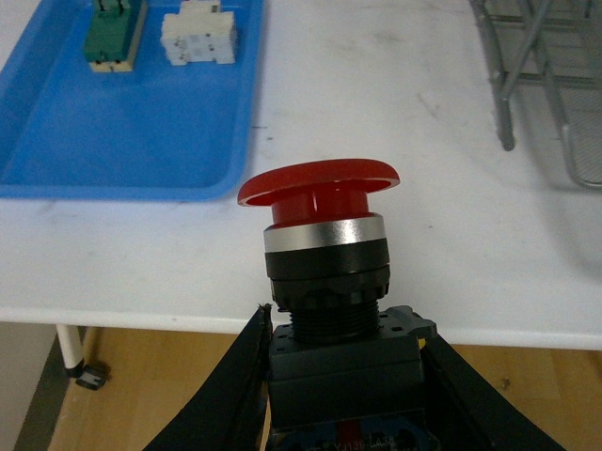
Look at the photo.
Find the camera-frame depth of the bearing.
I can't tell, because I don't see any bearing.
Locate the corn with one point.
The camera can't see the corn from here.
